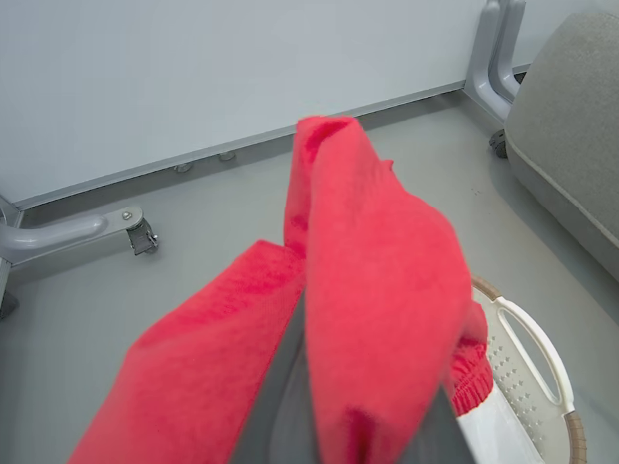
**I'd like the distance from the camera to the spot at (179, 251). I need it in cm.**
60.8 cm.

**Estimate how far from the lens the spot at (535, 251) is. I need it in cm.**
51.8 cm.

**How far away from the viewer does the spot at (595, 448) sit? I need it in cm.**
35.8 cm.

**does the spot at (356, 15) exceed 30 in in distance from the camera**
Nope.

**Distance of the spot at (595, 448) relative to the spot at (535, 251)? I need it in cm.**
28.3 cm.

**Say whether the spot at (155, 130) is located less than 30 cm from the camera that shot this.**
Nope.

